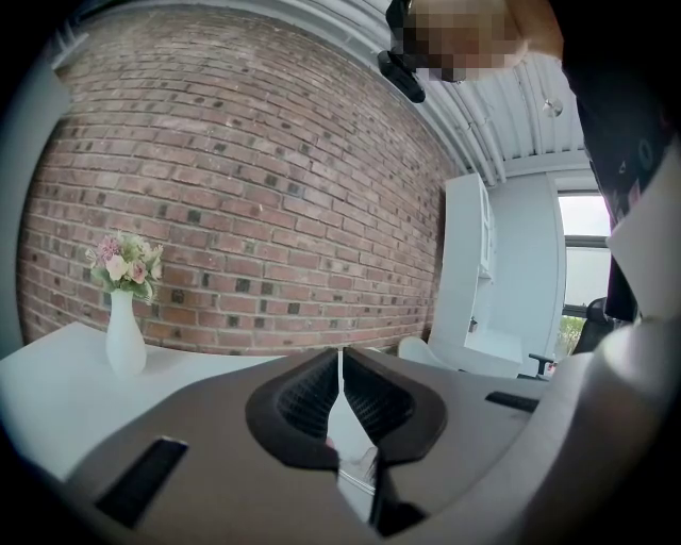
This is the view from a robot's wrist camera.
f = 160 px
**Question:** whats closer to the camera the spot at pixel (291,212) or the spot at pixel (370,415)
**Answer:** The spot at pixel (370,415).

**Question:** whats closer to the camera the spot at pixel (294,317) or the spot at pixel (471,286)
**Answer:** The spot at pixel (294,317).

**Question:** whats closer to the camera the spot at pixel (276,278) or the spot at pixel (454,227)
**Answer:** The spot at pixel (276,278).

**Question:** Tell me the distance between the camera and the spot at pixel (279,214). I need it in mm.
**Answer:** Roughly 512 mm.

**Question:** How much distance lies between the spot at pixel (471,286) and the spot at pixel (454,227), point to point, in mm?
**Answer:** Roughly 450 mm.

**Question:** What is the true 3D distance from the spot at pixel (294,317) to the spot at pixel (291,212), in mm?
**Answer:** Roughly 379 mm.

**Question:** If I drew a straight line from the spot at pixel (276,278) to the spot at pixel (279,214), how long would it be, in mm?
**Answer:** Roughly 218 mm.

